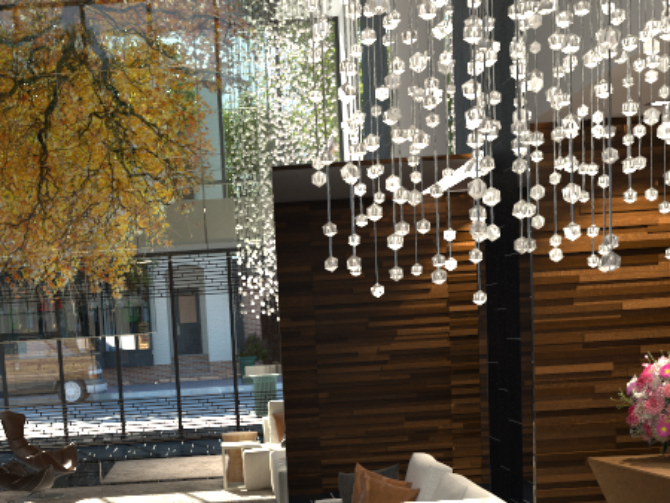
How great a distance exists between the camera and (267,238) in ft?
28.7

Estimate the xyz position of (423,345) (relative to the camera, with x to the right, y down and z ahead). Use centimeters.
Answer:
(85, 92, 1265)

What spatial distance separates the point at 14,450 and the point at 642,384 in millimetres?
4563

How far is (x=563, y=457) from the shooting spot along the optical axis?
835cm

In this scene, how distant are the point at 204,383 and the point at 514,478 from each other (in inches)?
93.5

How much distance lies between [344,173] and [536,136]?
944mm

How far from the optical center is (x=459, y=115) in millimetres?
9832

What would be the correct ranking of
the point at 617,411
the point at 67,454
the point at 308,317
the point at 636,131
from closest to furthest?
the point at 636,131 < the point at 617,411 < the point at 67,454 < the point at 308,317

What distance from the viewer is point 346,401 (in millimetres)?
12573

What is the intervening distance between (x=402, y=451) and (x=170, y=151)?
4982 mm

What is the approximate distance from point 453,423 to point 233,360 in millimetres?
3715

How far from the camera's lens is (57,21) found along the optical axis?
28.5 feet

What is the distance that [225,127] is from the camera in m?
8.75

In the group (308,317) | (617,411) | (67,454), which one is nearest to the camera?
(617,411)

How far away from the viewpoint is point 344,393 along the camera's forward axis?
1256cm

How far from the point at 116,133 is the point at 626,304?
11.3 ft

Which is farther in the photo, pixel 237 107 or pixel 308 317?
pixel 308 317

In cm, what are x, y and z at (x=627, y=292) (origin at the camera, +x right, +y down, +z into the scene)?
(183, 28, 845)

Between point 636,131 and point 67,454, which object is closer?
point 636,131

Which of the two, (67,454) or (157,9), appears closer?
(157,9)

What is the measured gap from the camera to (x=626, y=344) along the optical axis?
333 inches

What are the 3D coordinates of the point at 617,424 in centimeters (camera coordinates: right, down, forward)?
(181, 111, 840)

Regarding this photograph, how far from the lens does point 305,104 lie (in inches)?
383
